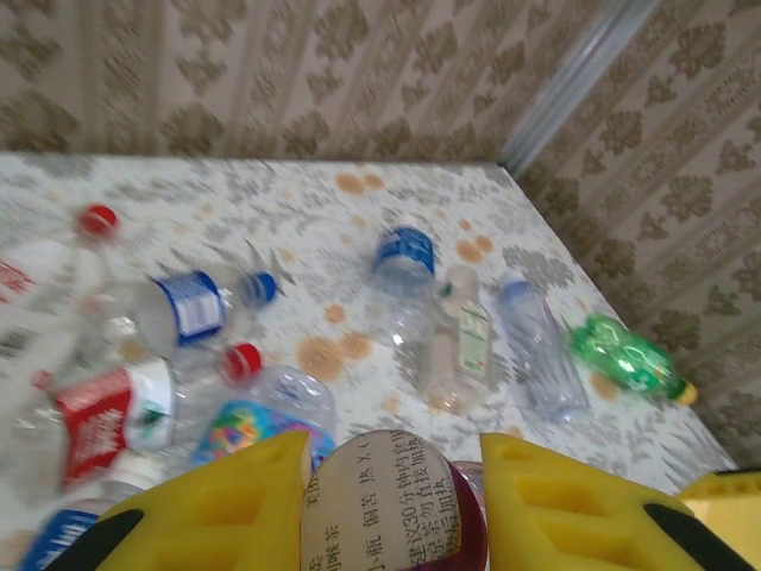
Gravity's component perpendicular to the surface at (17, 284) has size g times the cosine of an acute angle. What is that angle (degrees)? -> 21°.
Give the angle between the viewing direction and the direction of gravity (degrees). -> 45°.
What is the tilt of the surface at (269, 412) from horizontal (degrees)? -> 6°.
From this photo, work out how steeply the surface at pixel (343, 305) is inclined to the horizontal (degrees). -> 0°.
